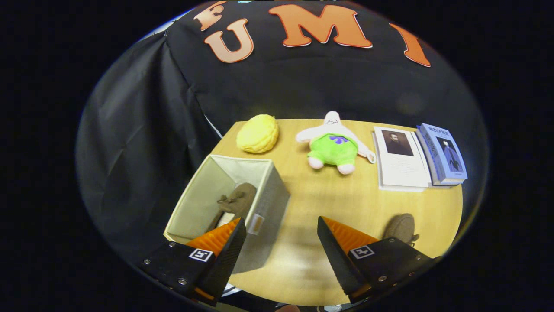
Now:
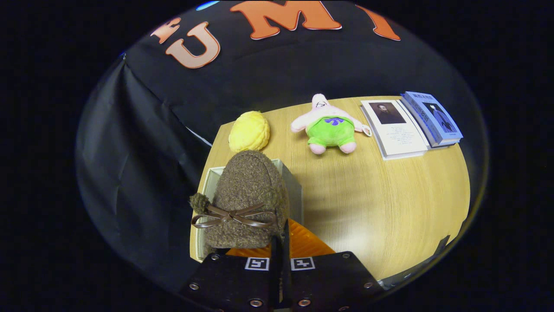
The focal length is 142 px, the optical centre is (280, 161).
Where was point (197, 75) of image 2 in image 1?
[227, 69]
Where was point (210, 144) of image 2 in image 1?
[221, 136]
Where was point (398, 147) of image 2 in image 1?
[398, 178]
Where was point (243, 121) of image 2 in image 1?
[255, 122]
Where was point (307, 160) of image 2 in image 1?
[304, 173]
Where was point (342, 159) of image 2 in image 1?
[338, 179]
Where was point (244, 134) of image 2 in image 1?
[252, 133]
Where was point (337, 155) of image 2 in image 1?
[334, 175]
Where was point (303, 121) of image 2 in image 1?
[309, 134]
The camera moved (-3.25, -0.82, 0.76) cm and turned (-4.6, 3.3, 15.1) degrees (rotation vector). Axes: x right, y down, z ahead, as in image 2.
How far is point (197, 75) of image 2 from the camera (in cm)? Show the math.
Same point in image 1: (227, 69)
Lens distortion: too large to triangulate
Depth by eye ~ 47.4 cm
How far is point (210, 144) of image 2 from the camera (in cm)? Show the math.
Same point in image 1: (221, 136)
Lens distortion: too large to triangulate
Depth by eye ~ 94.7 cm
